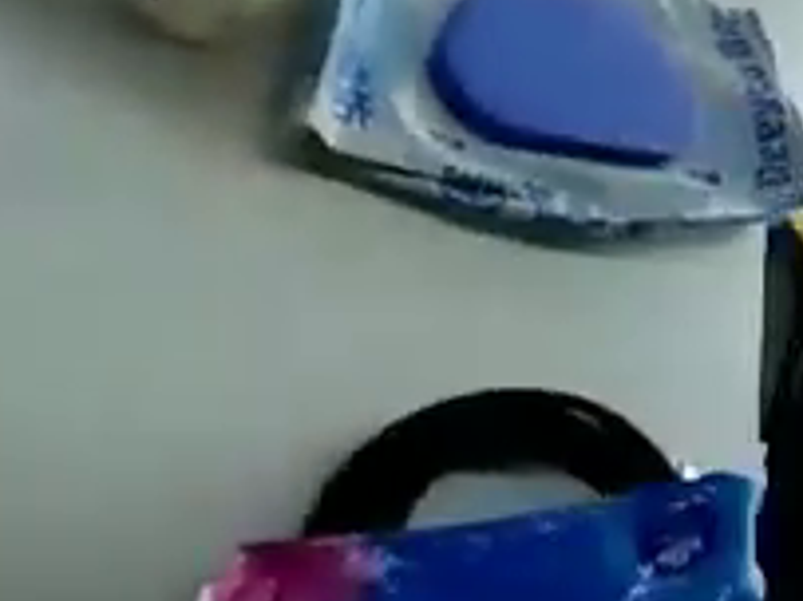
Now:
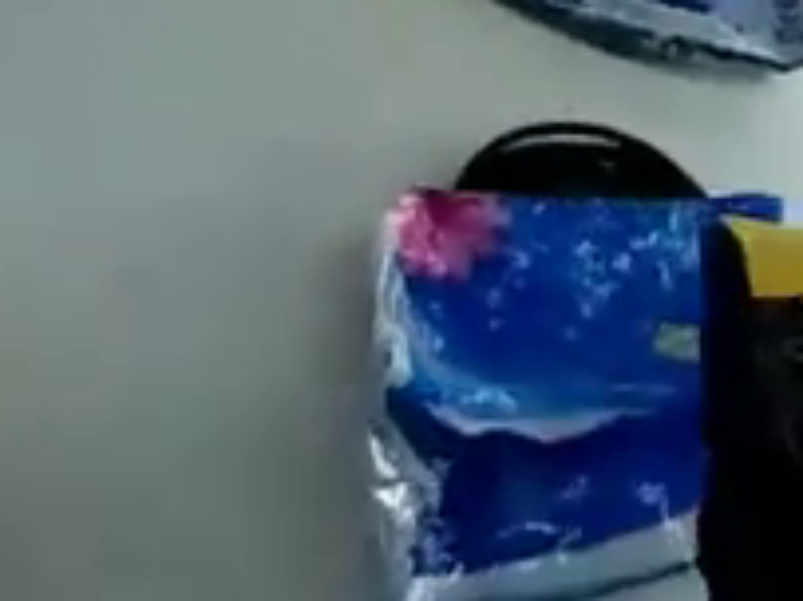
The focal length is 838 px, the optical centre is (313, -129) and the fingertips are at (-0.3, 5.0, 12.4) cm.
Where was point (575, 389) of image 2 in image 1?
out of view
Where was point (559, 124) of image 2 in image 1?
[464, 396]
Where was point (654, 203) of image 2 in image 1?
[587, 506]
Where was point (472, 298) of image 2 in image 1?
out of view
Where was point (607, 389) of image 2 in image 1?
out of view
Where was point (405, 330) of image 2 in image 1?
out of view
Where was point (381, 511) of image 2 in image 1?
out of view
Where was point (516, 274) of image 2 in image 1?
out of view
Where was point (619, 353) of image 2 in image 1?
out of view
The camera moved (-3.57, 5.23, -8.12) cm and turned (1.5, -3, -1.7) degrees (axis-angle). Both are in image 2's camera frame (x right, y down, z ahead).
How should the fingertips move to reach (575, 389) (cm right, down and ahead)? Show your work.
In image 1: out of view, so can't triangulate
Depth by eye: about 15.6 cm
Right of the camera: about 5.9 cm
Down from the camera: about 11.7 cm
From the fingertips = (right, down, depth) - fingertips = (5.9, 11.7, 15.6) - (-0.3, 5.0, 12.4) = (6.2, 6.7, 3.2) cm
Would the fingertips close on that exact spot? no
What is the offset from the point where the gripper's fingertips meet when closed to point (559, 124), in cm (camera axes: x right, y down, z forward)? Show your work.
In image 1: (464, 396)
Lens distortion: too large to triangulate
Depth by eye: about 24.6 cm
Right of the camera: about 7.7 cm
Down from the camera: about 7.9 cm
From the fingertips = (right, down, depth) - fingertips = (7.7, 7.9, 24.6) - (-0.3, 5.0, 12.4) = (8.0, 2.9, 12.2) cm
Would the fingertips close on that exact spot? no
